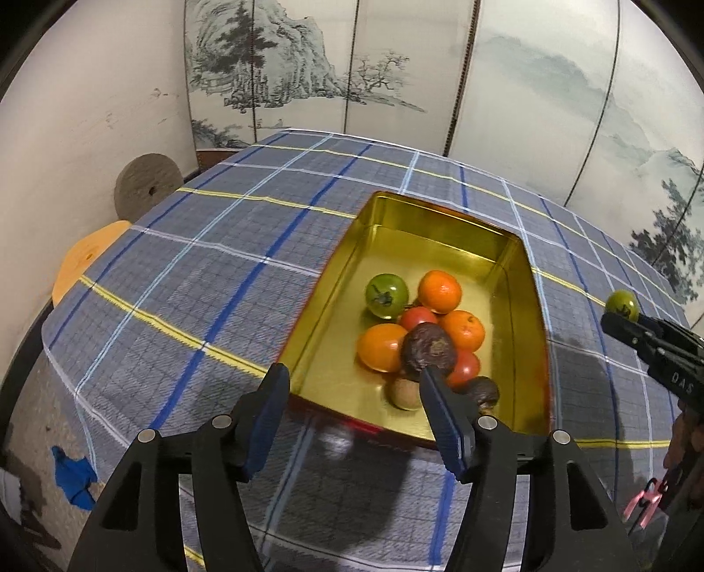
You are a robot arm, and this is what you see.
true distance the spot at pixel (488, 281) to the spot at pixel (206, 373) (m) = 0.29
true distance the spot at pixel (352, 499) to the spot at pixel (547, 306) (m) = 0.29
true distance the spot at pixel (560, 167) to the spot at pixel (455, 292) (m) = 0.89
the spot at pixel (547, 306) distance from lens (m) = 0.26
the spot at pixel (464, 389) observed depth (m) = 0.16
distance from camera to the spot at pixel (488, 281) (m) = 0.27
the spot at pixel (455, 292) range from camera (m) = 0.22
